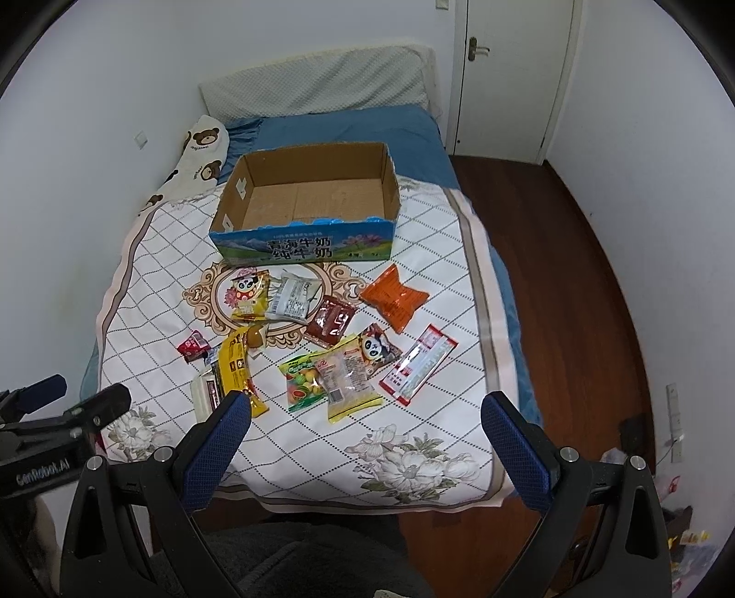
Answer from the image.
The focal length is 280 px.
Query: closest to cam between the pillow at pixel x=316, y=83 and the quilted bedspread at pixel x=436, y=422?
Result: the quilted bedspread
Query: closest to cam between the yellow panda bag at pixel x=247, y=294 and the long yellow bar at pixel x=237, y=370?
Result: the long yellow bar
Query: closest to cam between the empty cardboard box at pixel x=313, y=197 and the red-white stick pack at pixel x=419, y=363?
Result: the red-white stick pack
